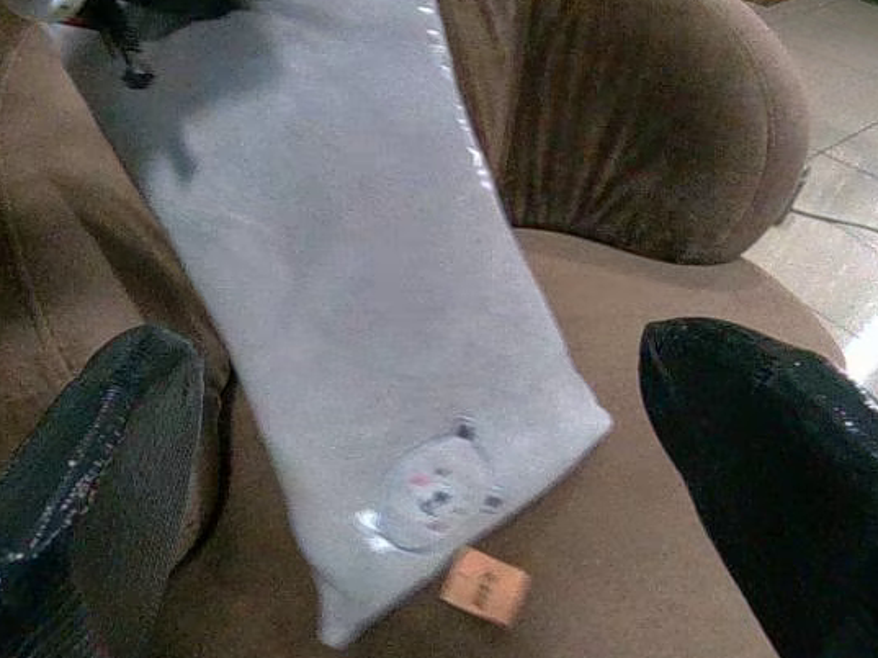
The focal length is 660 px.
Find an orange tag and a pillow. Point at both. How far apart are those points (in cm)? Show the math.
Orange tag: pixel (488, 586), depth ~ 45.0 cm
Pillow: pixel (357, 285), depth ~ 44.9 cm
Gap in the image plane ~ 22.4 cm
Depth gap = 45.0 - 44.9 = 0.1 cm
Straight-line distance = sqrt(gap in the image plane**2 + depth gap**2) = sqrt(22.4**2 + 0.1**2) = 22.4 cm
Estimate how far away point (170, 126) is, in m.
0.405
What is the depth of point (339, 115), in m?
0.436
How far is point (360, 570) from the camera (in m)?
0.437
